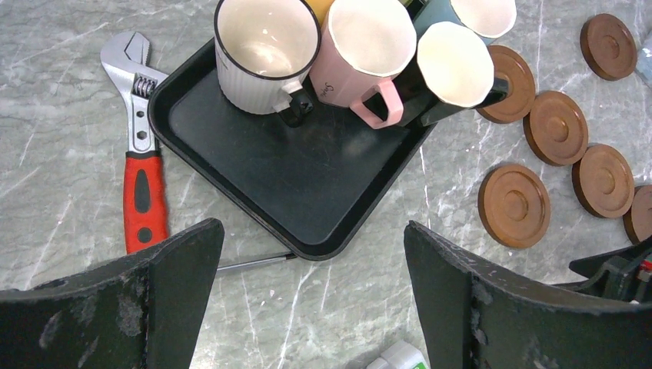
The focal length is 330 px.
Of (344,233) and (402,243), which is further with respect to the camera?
(402,243)

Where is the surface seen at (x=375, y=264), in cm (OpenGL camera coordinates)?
(5.7, -8.7, -37.5)

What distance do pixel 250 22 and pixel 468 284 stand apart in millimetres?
288

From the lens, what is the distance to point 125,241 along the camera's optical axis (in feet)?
0.992

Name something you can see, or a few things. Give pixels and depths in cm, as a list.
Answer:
- pink cup (370, 46): 29.9 cm
- cream-white cup (264, 42): 30.9 cm
- black cup (454, 64): 30.8 cm
- red-handled wrench (141, 193): 30.4 cm
- table (454, 169): 42.2 cm

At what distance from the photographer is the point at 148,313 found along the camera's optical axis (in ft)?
0.289

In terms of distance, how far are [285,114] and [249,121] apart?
0.169ft

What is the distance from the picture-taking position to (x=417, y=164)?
1.339ft

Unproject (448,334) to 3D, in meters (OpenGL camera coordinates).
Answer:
(0.036, -0.043, -0.096)

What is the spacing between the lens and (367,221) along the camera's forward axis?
1.245ft

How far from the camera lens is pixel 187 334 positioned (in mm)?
113

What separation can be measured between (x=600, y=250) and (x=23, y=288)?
0.685 metres

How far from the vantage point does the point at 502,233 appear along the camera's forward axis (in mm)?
418

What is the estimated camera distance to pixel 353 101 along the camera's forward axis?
333 millimetres

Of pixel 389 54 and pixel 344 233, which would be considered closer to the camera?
pixel 389 54

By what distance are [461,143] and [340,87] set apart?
0.207 m

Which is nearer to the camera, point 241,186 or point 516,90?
point 241,186

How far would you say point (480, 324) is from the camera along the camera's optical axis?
0.077m
